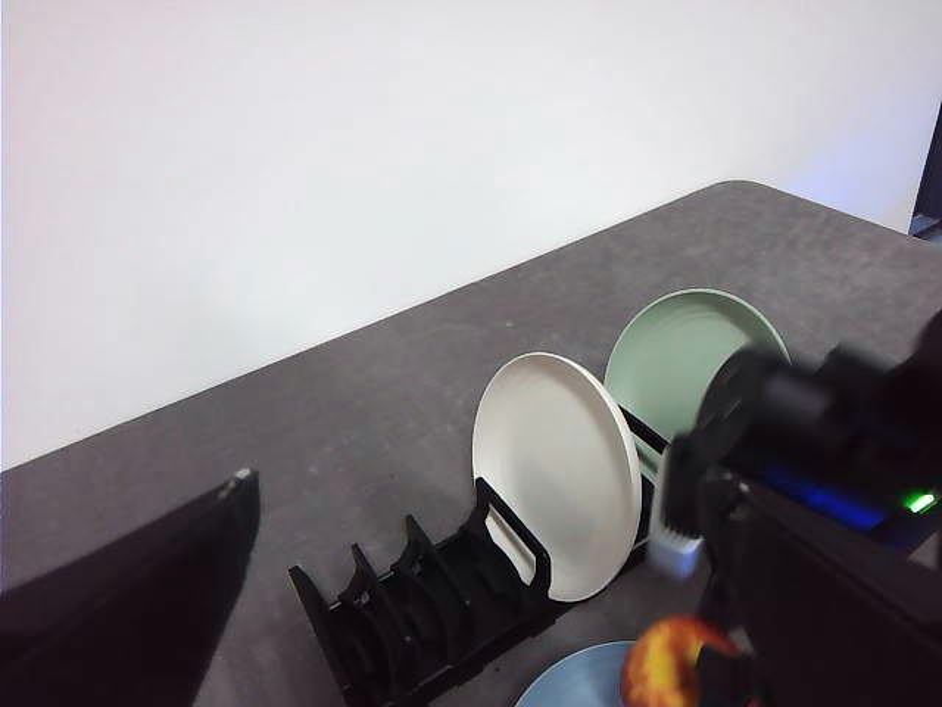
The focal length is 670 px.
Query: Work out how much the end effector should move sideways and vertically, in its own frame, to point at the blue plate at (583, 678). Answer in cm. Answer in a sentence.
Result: The sideways and vertical offset from the gripper's axis to the blue plate at (583, 678) is 8 cm to the right and 33 cm down.
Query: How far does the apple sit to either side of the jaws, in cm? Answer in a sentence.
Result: To be in line with the apple, the fingertips should slide 9 cm to the right.
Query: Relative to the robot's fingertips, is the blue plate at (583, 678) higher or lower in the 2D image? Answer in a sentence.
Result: In the 2D image, the blue plate at (583, 678) appears lower than the robot's fingertips.
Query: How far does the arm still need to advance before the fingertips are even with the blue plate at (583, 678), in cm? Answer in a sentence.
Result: Projected onto the approach axis, the distance from the fingertips to the blue plate comes to 27 cm.
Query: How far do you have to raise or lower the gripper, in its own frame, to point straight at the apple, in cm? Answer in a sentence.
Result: The gripper-frame vertical offset from the gripper line to the apple comes out to 21 cm down.
